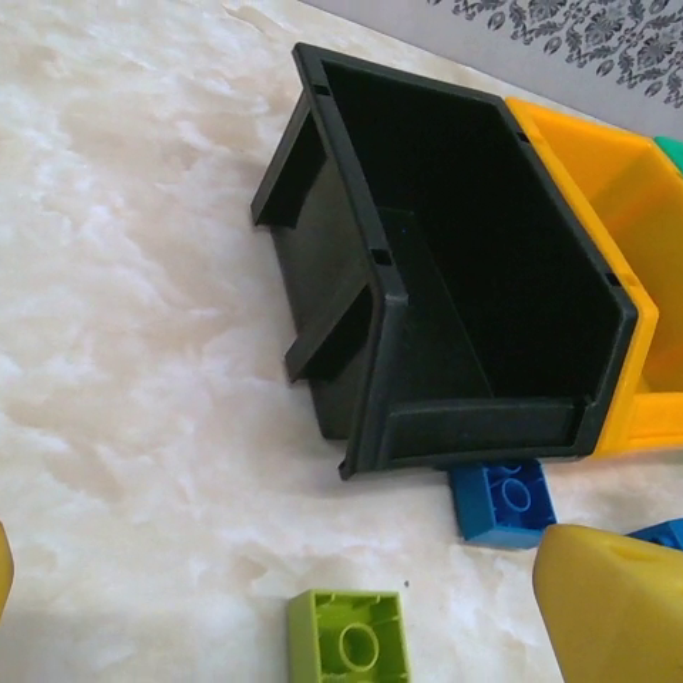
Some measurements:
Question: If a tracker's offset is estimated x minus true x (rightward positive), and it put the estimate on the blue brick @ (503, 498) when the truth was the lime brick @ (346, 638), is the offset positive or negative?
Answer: positive

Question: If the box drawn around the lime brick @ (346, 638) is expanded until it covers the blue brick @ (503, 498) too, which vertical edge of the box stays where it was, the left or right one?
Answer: left

